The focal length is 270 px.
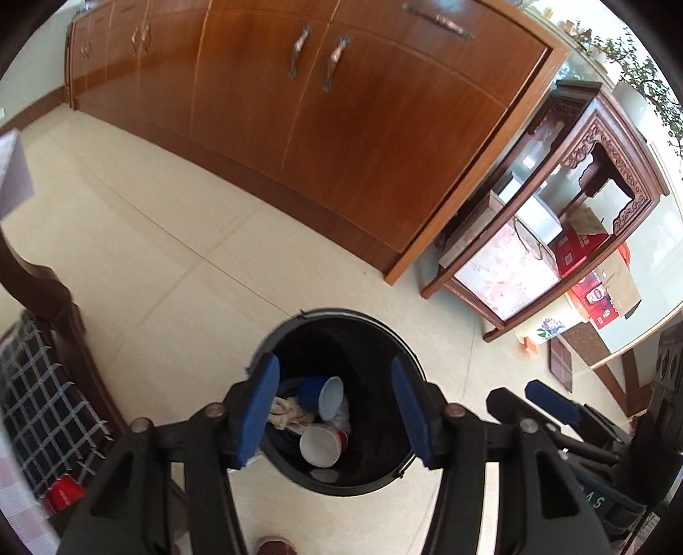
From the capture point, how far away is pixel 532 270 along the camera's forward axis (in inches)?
22.23

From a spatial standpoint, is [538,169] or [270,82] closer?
[538,169]

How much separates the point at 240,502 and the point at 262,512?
0.148 ft

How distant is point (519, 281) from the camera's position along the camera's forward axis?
60.4cm

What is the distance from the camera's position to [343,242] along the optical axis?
74.7 cm

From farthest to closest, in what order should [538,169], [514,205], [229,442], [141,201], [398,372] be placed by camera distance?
1. [141,201]
2. [514,205]
3. [538,169]
4. [398,372]
5. [229,442]

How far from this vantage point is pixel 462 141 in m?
0.423

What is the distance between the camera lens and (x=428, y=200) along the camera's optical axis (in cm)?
54.6

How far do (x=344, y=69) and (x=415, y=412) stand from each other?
1.881 ft

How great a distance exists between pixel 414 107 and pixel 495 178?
442 mm

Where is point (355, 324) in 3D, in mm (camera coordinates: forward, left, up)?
(363, -20, -65)

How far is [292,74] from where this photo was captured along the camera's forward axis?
449 mm

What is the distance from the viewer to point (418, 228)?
0.606 m

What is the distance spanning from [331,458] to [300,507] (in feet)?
0.604

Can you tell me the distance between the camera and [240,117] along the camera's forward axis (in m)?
0.574

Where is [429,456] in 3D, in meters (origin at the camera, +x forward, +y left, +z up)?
(0.061, -0.027, -0.052)

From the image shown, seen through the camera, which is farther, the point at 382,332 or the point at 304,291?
the point at 304,291
